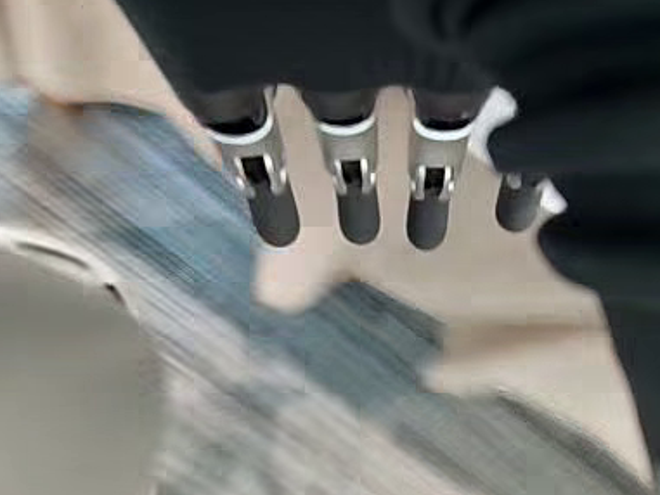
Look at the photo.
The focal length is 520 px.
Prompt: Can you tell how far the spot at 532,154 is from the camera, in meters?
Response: Approximately 0.067 meters.

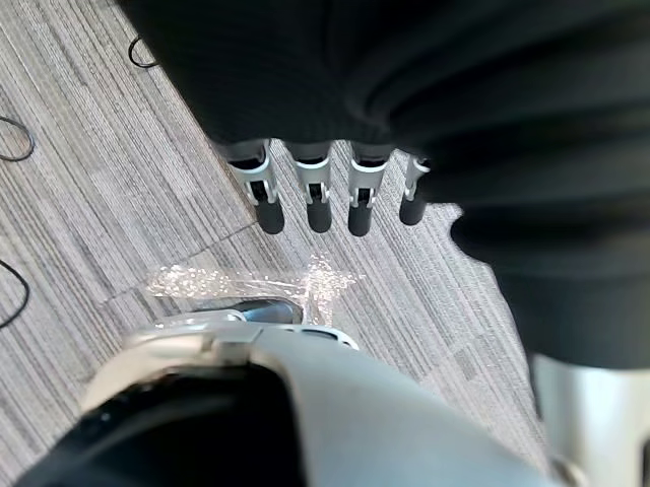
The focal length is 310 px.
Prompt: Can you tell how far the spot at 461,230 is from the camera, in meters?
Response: Approximately 0.082 meters.

